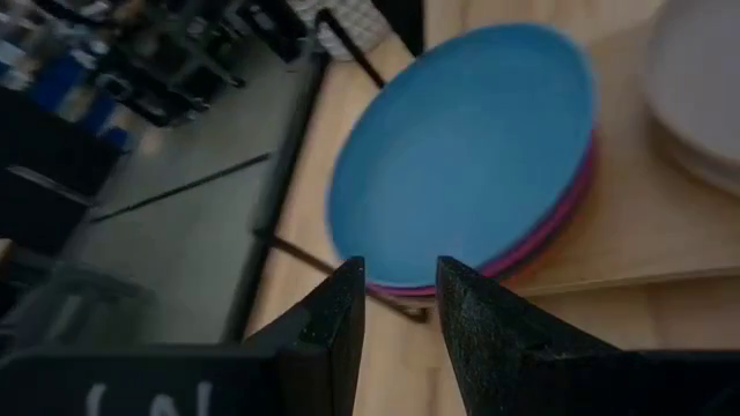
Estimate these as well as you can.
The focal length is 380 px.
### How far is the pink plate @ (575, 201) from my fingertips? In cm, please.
14.5 cm

